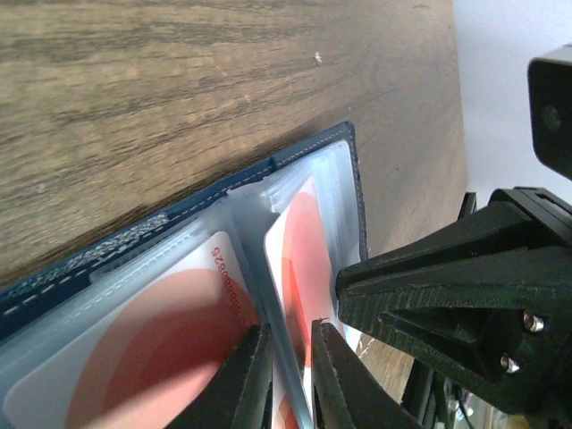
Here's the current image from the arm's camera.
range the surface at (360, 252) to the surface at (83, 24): 13 cm.
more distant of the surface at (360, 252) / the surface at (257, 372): The surface at (360, 252).
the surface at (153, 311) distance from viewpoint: 7 cm.
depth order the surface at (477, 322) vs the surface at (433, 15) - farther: The surface at (433, 15).
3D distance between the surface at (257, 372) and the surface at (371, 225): 14 cm.
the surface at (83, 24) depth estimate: 7 cm.
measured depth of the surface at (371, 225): 20 cm.
